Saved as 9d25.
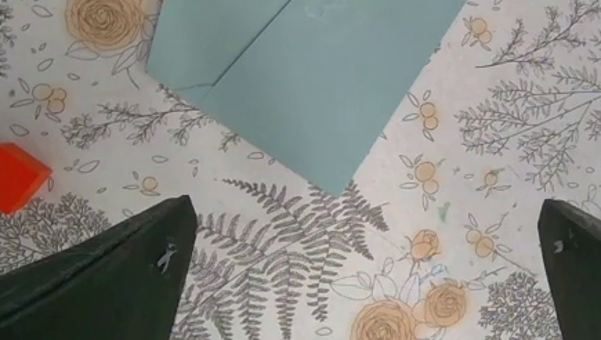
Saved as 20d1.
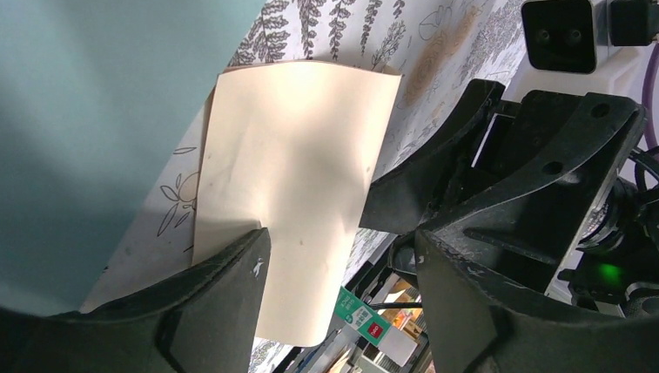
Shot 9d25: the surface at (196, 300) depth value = 34.2 centimetres
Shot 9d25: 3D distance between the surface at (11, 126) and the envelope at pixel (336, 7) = 18.4 centimetres
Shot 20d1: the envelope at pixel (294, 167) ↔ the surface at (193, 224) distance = 3.9 centimetres
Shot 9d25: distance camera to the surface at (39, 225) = 33.0 centimetres
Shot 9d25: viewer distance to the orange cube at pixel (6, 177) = 30.5 centimetres
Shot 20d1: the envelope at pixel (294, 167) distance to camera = 13.2 centimetres
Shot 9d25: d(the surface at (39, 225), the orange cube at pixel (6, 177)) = 3.6 centimetres
